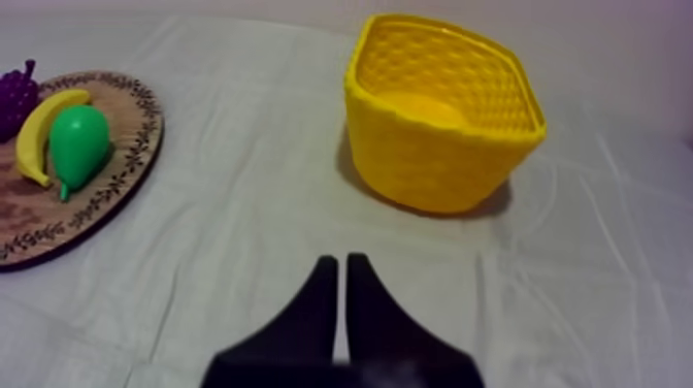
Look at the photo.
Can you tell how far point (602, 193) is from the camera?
About 45.1 cm from the camera.
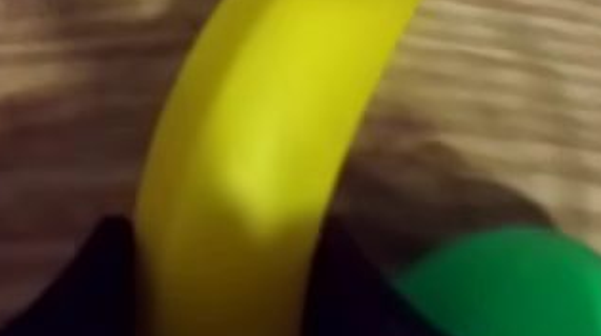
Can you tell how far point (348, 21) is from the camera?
About 11.7 cm from the camera.
